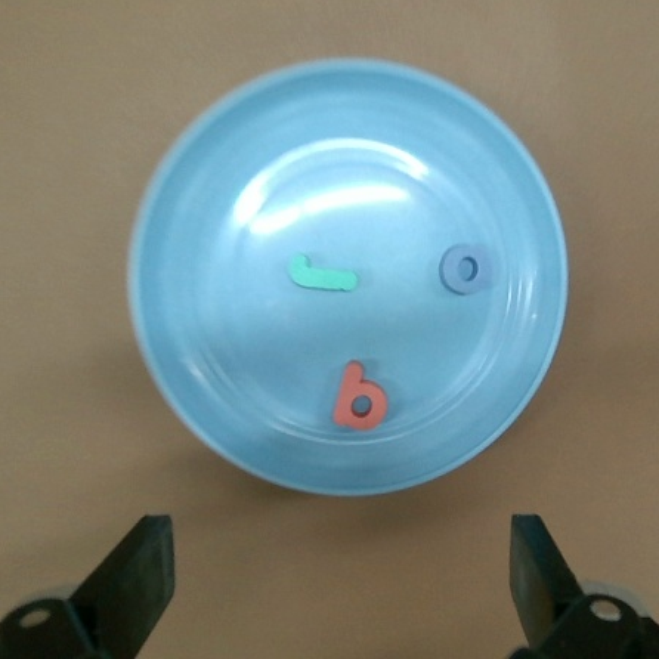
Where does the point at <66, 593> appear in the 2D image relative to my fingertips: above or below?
below

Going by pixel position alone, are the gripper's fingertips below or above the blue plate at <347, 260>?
below

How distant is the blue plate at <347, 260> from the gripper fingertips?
0.141 m

